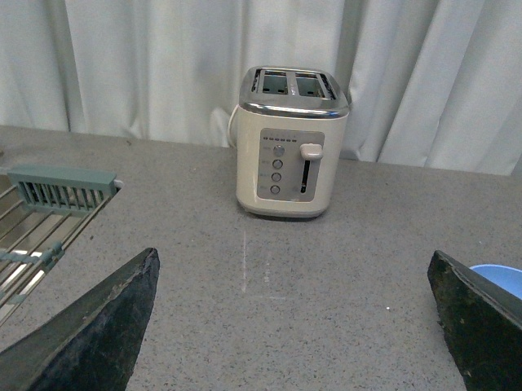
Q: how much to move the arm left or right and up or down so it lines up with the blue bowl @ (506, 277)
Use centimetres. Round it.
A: 27 cm to the right, then 19 cm down
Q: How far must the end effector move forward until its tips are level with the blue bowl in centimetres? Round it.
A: 20 cm
